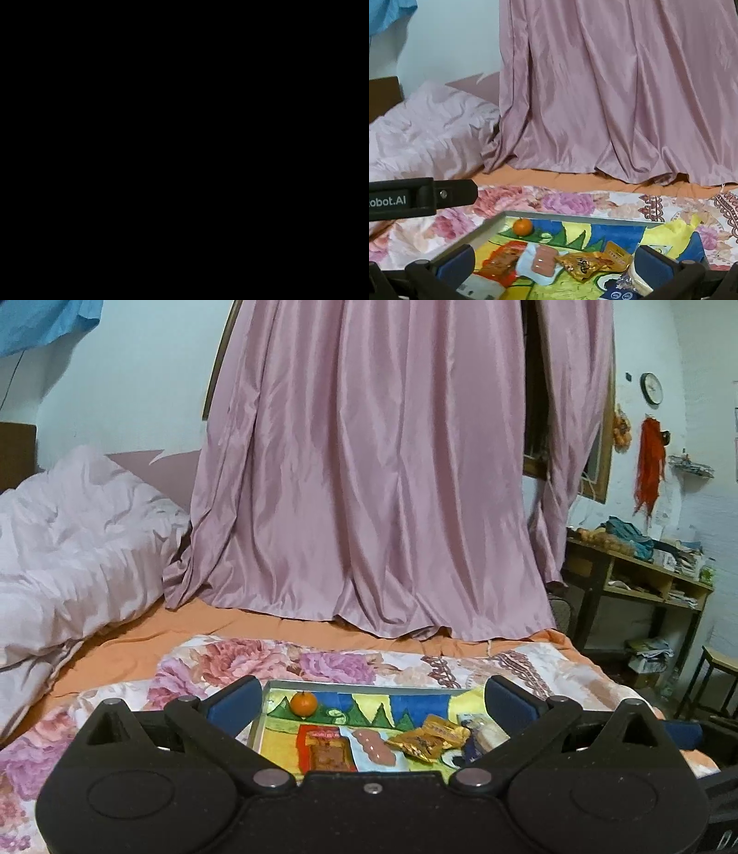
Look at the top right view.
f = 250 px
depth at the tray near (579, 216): 43 cm
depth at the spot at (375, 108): 131 cm
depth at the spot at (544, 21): 93 cm
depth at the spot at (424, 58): 145 cm
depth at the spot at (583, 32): 85 cm
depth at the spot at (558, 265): 32 cm
